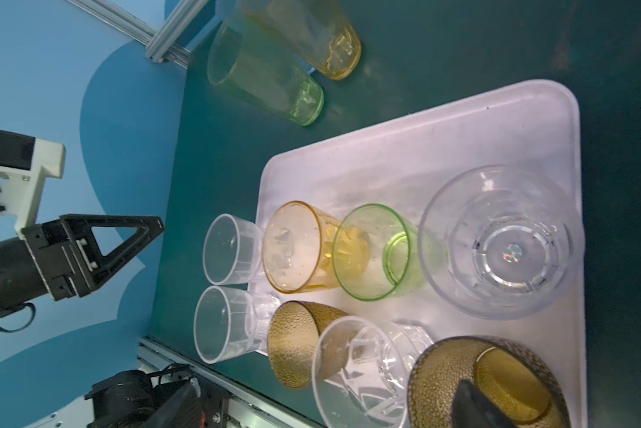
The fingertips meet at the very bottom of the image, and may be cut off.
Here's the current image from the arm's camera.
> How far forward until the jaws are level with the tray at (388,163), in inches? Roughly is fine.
About 10 inches.
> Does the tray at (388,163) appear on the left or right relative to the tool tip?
Right.
